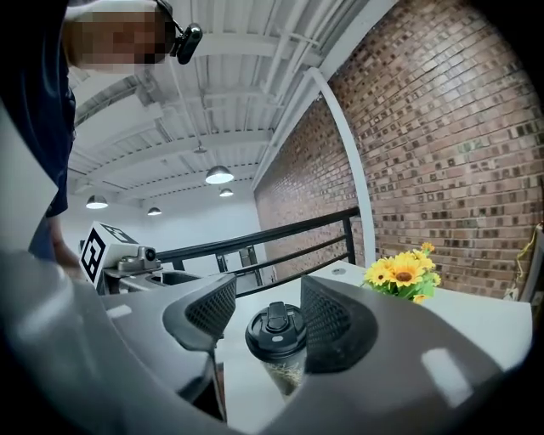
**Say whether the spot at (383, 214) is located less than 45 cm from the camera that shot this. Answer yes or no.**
No.

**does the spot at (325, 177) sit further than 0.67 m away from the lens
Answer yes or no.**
Yes.

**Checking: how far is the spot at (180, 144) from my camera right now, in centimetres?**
I'd say 201.9 cm.

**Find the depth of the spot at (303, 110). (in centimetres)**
143.1 cm, roughly.

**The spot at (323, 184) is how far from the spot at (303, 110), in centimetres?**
Roughly 105.1 cm in a straight line.

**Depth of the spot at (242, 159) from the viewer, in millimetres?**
It's about 3708 mm away.

